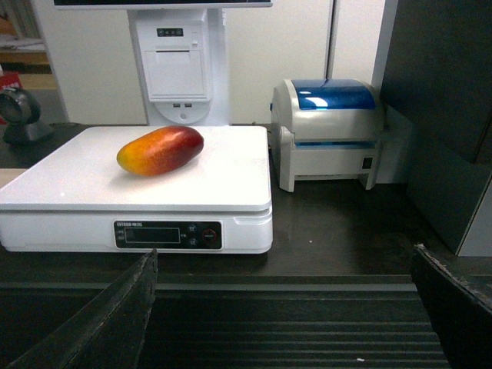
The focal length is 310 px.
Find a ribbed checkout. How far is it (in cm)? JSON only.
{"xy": [284, 323], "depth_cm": 41.9}
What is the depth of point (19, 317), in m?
0.415
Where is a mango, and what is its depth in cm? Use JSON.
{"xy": [160, 149], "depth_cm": 40.2}
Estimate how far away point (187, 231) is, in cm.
37.4
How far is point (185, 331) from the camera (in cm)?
43.1
